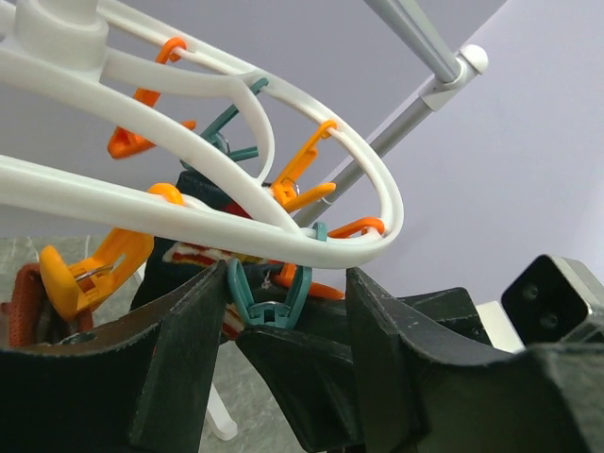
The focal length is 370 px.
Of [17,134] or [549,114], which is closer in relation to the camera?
[17,134]

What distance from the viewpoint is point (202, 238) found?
120 millimetres

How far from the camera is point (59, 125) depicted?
0.481 meters

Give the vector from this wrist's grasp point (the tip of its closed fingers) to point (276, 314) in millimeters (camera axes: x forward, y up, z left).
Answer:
(10, -19, 5)

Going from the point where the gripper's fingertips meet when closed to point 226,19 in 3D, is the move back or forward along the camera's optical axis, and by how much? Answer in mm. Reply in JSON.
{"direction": "forward", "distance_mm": 321}

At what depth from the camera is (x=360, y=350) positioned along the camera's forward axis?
111 mm

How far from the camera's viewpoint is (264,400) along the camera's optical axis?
2.307ft

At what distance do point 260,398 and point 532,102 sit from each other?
76.1 centimetres

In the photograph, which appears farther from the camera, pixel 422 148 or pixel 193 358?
pixel 422 148

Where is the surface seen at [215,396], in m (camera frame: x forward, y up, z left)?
(0.625, -0.286, 0.145)

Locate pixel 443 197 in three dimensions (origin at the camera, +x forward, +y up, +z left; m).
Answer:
(0.793, 0.067, -0.306)

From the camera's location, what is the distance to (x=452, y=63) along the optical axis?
32.5 cm

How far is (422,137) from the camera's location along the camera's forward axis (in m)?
0.821

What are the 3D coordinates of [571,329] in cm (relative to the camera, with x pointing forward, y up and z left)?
(17.5, -4.9, -13.0)

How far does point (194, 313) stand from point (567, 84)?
796 millimetres

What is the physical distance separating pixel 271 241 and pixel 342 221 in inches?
32.40

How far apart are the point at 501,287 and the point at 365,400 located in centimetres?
72.7

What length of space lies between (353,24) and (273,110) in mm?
191

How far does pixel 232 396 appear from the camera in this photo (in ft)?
2.176

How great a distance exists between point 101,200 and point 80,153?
50.1cm

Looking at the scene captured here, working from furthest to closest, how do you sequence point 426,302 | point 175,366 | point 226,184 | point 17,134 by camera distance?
point 17,134 > point 426,302 > point 226,184 > point 175,366

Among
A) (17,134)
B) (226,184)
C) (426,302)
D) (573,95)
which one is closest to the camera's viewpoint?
(226,184)

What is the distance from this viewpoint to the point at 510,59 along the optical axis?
2.330 ft

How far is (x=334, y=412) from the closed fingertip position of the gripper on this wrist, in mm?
72

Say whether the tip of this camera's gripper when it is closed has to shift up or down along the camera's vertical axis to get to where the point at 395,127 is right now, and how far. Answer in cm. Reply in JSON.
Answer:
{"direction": "up", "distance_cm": 12.8}

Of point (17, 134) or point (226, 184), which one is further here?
point (17, 134)

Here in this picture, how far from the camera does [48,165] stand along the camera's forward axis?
20.53 inches
